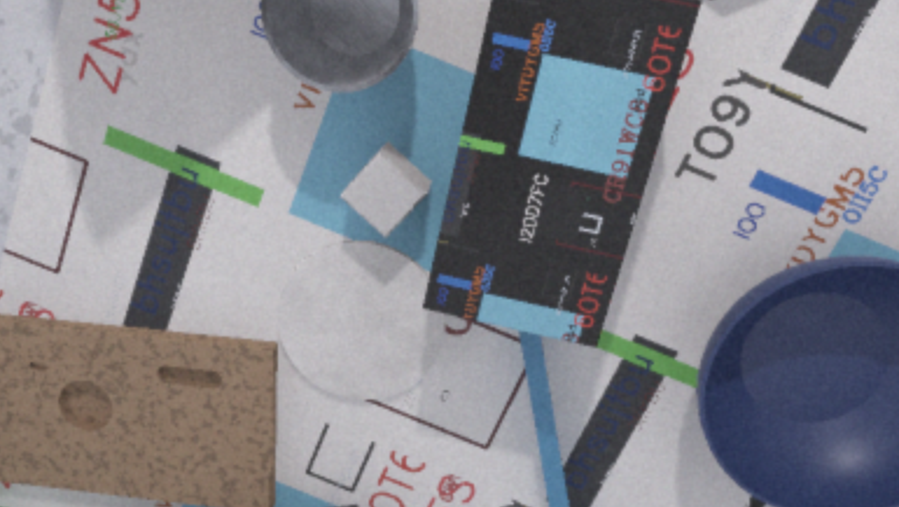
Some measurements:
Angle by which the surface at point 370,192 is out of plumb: 90 degrees
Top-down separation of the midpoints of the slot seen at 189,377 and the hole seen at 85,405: 0.07 metres
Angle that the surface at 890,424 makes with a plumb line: 49 degrees
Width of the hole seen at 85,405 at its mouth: 0.03 metres
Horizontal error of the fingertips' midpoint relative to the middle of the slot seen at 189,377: 0.19 metres
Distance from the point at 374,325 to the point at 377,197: 0.08 metres
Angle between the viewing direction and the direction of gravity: 17 degrees
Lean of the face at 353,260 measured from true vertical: 90 degrees
